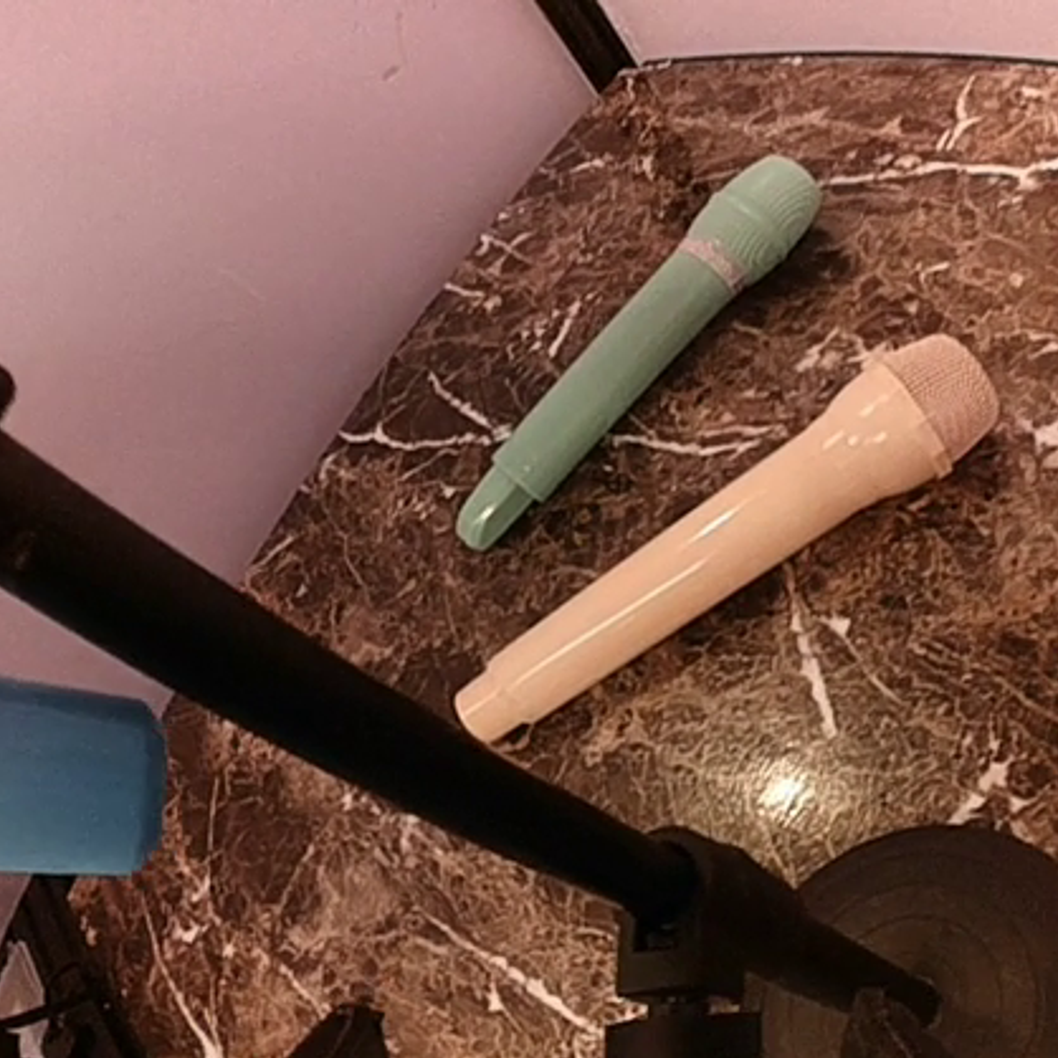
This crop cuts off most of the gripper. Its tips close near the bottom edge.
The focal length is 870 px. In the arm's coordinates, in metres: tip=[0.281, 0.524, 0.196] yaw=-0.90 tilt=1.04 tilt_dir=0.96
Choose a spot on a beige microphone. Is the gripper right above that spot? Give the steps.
Beige microphone: at (922, 406)
Going straight down, the gripper lands at: (701, 1051)
Gap right in the picture ≈ 0.050 m
Gap up in the picture ≈ 0.192 m
Picture right, in the arm's axes = (cos(yaw), sin(yaw)) = (cos(-0.90), sin(-0.90)) = (0.622, -0.783)
Picture up, in the arm's axes = (-sin(yaw), cos(yaw)) = (0.783, 0.622)
Move = gap right × picture right + gap up × picture up = 0.050 × (0.622, -0.783) + 0.192 × (0.783, 0.622) = (0.181, 0.080) m
Goal = tip + move = (0.281, 0.524) + (0.181, 0.080) = (0.462, 0.604) m
Length of the move = √(0.181² + 0.080²) = 0.198 m
Lined up (within 0.02 m)? 0.198 ≥ 0.02, so no
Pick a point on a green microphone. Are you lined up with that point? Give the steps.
Green microphone: at (753, 221)
Going straight down, the gripper lands at: (701, 1051)
Gap right in the picture ≈ 0.004 m
Gap up in the picture ≈ 0.330 m
Picture right, in the arm's axes = (cos(yaw), sin(yaw)) = (cos(-0.90), sin(-0.90)) = (0.622, -0.783)
Picture up, in the arm's axes = (-sin(yaw), cos(yaw)) = (0.783, 0.622)
Move = gap right × picture right + gap up × picture up = 0.004 × (0.622, -0.783) + 0.330 × (0.783, 0.622) = (0.261, 0.202) m
Goal = tip + move = (0.281, 0.524) + (0.261, 0.202) = (0.542, 0.726) m
Length of the move = √(0.261² + 0.202²) = 0.330 m
Lined up (within 0.02 m)? 0.330 ≥ 0.02, so no
